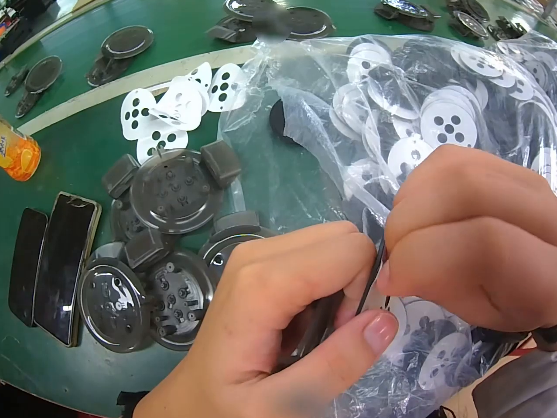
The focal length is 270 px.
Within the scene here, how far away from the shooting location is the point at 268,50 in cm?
25.4

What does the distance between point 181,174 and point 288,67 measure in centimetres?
15.6

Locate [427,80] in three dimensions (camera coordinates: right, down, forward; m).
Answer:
(0.166, -0.142, 0.241)

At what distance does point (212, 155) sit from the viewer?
0.807 ft

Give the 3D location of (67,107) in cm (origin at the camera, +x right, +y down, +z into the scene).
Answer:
(-32.6, -15.2, 29.8)

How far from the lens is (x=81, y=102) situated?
0.298 m

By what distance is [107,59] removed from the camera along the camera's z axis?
1.022 feet

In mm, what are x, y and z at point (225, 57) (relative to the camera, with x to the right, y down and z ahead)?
(-73, -202, 314)

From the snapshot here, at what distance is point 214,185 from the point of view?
0.246 meters

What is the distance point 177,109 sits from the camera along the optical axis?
0.914 feet

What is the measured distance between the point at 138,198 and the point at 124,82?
207 millimetres

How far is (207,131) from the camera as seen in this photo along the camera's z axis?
277 mm

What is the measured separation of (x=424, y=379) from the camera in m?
0.178

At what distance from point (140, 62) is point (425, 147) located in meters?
0.418

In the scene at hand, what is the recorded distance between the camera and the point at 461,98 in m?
0.224

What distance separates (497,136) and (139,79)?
44.9 centimetres
